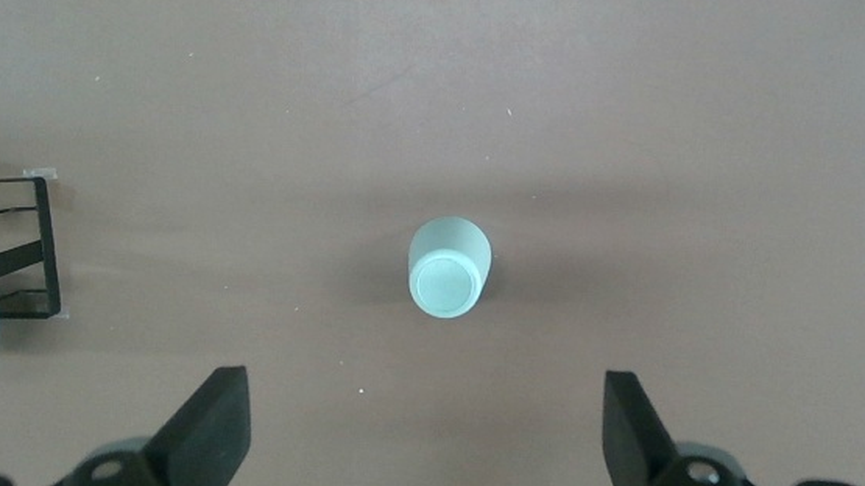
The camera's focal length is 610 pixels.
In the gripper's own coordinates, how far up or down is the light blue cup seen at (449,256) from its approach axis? Move 1.7 inches down.
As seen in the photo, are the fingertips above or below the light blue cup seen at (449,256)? In the photo, the fingertips are below the light blue cup seen at (449,256).
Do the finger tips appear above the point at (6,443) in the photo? Yes.
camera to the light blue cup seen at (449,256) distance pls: About 18.1 inches from the camera.
